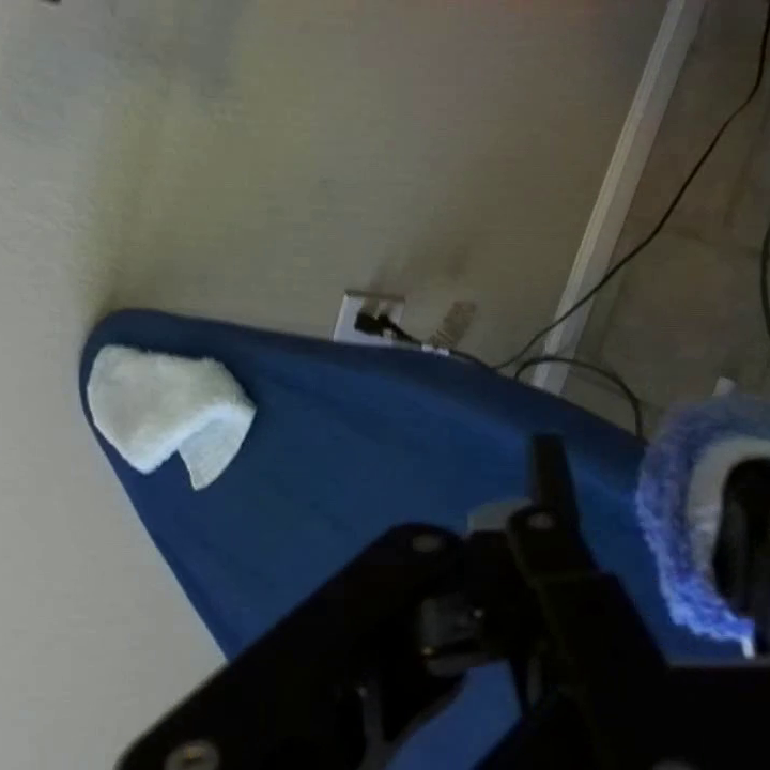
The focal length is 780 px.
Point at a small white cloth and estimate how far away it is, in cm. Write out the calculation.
Pixel: (167, 412)
Endpoints: (148, 473), (184, 357)
Size in the image = √((184 - 148)² + (473 - 357)²) = 121 px
Physical size ≈ 11.2 cm
Distance from the camera = focal length · physical size / size in the image = 780 · 11.2 / 121 = 72.2 cm
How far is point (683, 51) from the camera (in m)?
1.344
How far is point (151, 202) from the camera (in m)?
0.808
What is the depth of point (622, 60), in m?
1.251
